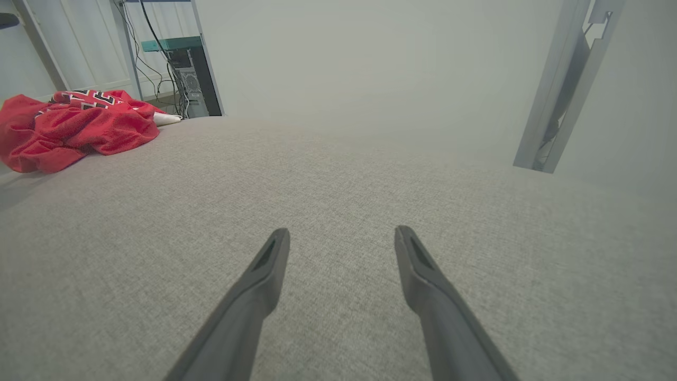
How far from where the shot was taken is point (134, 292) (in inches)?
5.10

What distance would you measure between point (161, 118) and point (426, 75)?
49.0 centimetres

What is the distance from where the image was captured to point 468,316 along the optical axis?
6.6 cm

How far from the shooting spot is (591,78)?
38.3 cm

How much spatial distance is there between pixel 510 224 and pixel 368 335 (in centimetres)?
11.6

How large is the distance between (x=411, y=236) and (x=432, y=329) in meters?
0.03

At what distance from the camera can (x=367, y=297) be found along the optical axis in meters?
0.12

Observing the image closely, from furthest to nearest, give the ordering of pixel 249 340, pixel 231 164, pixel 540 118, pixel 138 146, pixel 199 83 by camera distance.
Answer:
pixel 199 83
pixel 540 118
pixel 138 146
pixel 231 164
pixel 249 340

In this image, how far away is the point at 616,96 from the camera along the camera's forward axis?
37.5cm

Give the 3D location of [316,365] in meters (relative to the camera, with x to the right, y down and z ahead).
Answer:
(-0.008, 0.057, 0.095)

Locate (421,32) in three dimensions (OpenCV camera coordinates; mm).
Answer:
(156, -332, 485)

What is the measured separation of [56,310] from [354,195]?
0.588 ft

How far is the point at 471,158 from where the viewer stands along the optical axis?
0.845 feet

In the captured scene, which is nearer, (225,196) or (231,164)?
(225,196)

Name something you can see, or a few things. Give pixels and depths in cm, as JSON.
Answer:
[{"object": "garment", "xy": [74, 127], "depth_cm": 30.1}]

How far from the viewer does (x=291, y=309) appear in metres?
0.12

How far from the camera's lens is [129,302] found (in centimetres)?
12.5

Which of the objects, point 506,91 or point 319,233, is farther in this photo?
point 506,91
